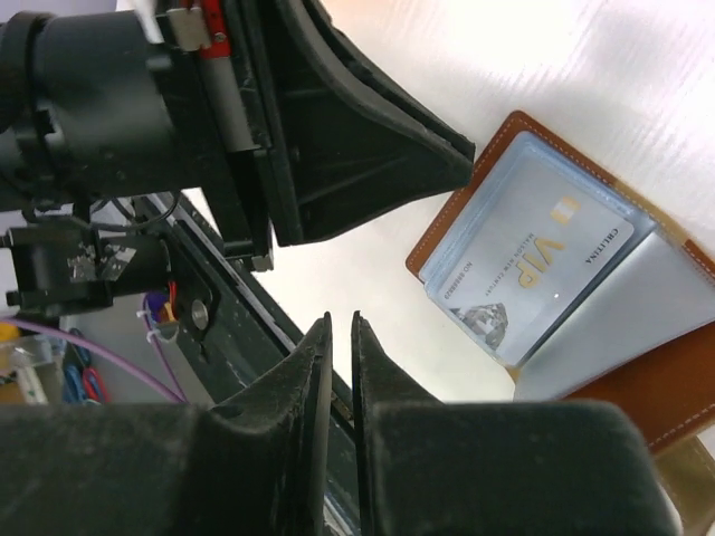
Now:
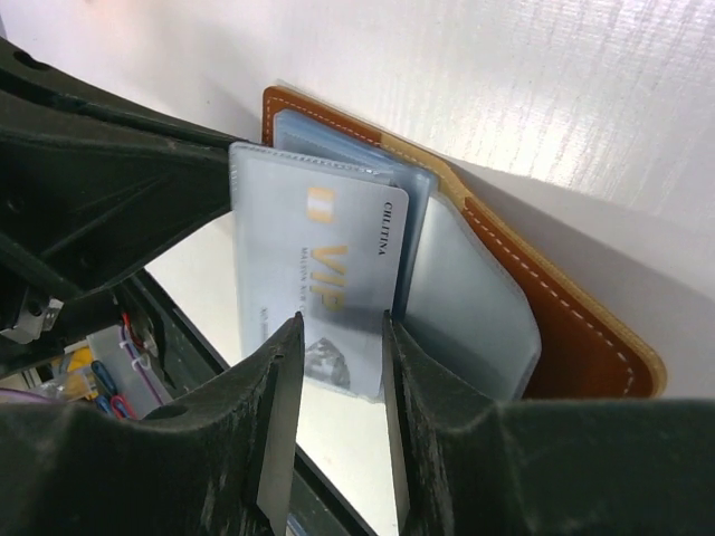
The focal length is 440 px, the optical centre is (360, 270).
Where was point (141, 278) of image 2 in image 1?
[205, 252]
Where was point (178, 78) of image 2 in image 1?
hidden
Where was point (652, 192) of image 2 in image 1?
out of view
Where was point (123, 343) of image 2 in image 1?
[141, 312]
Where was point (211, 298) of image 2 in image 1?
[321, 279]
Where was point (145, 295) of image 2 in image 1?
[206, 267]
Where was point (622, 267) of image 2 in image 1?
out of view
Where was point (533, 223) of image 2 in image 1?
out of view
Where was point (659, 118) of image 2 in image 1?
out of view
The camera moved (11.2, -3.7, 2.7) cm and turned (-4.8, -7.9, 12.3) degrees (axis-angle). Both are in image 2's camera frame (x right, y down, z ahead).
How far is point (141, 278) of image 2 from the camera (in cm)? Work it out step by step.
Same point in image 1: (205, 252)
Lens distortion: small
Without the rotation = (205, 252) rotated by (4.8, 7.9, -12.3) degrees = (265, 243)
Parallax in x = 265 − 141 = 124 px
Pixels from centre = 265 − 360 = -95 px
Depth = (focal length × move right − pixels from centre × move ahead) / parallax = (440 × 11.2 − (-95) × 2.7) / 124 = (4928 − (-256.5)) / 124 = 5184.5 / 124 = 41.8 cm
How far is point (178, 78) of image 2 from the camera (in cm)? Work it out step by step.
Same point in image 1: hidden, so can't triangulate
Estimated depth ≈ 22.1 cm
